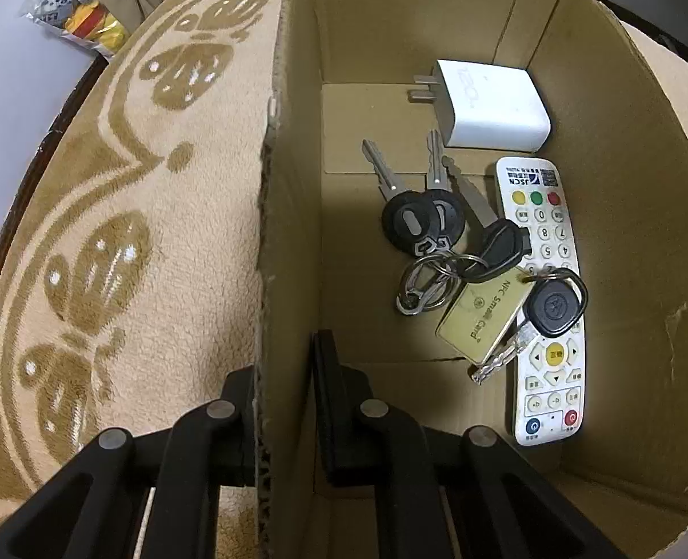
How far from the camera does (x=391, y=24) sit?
0.496 feet

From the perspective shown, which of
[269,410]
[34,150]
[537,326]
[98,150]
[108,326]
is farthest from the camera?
[34,150]

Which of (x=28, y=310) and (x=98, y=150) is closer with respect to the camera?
(x=28, y=310)

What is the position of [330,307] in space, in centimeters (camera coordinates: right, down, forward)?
(-0.6, 1.3, 16.7)

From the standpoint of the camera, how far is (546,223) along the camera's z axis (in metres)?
0.157

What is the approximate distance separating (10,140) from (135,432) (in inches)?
39.83

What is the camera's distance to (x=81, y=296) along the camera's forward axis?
19.6 cm

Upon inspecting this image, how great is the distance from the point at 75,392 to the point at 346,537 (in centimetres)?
19.0

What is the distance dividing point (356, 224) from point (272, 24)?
8.35 inches

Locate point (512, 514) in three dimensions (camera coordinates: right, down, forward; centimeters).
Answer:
(3.4, 4.5, 5.1)

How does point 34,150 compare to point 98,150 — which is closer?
point 98,150

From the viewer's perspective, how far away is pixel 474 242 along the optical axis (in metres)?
0.170

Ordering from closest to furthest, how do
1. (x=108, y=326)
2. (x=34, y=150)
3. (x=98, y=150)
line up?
(x=108, y=326) < (x=98, y=150) < (x=34, y=150)

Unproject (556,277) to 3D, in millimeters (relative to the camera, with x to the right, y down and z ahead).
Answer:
(99, 1, 142)

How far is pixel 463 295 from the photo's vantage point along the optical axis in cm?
16.1

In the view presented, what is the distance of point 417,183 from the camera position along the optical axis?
7.12 inches

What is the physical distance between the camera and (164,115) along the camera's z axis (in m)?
0.228

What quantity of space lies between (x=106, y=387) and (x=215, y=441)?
0.527ft

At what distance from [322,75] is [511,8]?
12.2cm

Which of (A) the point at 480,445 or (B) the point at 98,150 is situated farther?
(B) the point at 98,150

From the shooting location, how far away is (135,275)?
191mm

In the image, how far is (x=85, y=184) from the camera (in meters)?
0.223

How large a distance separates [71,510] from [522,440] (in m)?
0.171
